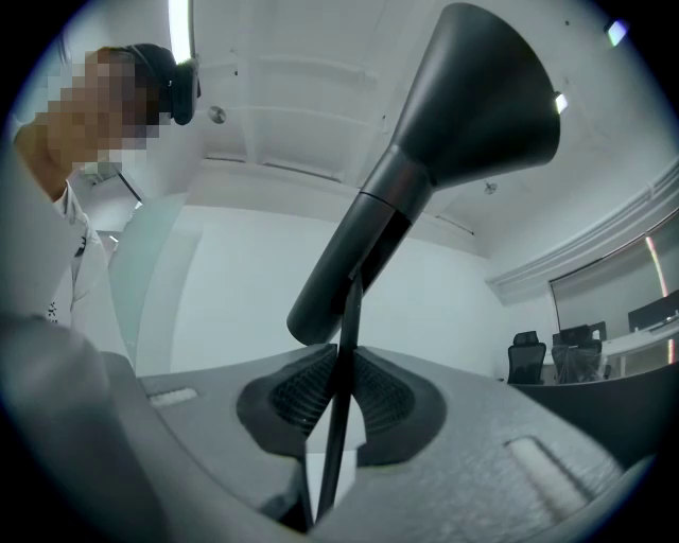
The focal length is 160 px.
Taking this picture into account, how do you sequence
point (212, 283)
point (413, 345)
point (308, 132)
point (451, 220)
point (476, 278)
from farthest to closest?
point (451, 220)
point (476, 278)
point (308, 132)
point (413, 345)
point (212, 283)

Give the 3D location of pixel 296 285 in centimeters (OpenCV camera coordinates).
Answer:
(-39.8, 15.9, 139.3)

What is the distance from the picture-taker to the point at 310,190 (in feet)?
7.04

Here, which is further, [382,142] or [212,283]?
[382,142]

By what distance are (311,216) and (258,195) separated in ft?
2.63

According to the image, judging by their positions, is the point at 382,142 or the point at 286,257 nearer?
the point at 286,257

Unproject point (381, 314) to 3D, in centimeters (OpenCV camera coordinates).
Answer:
(38.7, 44.8, 148.6)

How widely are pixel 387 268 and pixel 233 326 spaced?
5.156ft

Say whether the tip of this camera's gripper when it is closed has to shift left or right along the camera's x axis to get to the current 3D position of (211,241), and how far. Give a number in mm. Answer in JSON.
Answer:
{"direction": "left", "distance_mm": 1292}

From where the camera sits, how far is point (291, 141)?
1.84 metres

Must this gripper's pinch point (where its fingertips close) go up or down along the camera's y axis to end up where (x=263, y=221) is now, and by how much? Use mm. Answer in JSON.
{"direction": "up", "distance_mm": 553}

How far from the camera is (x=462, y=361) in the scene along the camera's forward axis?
1.50m

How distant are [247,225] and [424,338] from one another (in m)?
2.21

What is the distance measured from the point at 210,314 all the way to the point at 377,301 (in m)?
1.51

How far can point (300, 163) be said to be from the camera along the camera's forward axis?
2.20m

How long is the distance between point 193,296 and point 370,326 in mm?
1631

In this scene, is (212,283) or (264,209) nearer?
(212,283)

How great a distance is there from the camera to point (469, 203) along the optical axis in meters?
2.31

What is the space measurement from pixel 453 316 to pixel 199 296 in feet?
8.89

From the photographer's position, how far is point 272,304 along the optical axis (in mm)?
1275

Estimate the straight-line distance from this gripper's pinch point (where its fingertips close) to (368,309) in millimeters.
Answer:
1435

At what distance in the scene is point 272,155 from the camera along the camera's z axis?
204.7 cm

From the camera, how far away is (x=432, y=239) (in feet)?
7.79

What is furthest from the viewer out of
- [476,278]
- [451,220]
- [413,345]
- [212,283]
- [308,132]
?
[451,220]

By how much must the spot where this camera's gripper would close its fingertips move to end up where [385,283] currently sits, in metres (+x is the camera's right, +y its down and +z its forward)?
(0.469, 0.110, 1.521)

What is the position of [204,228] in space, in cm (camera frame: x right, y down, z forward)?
(-145.6, -42.0, 137.6)

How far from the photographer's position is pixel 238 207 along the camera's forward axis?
177.6cm
